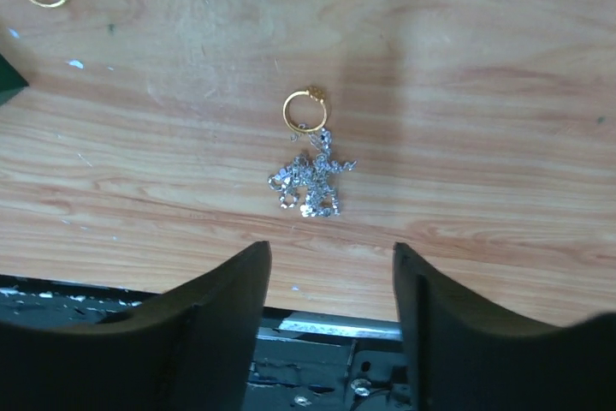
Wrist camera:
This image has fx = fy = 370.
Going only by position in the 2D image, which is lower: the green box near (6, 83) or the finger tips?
In the 2D image, the finger tips appear lower than the green box near (6, 83).
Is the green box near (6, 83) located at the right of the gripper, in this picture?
no
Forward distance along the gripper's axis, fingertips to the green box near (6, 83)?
I'd say 65 mm.
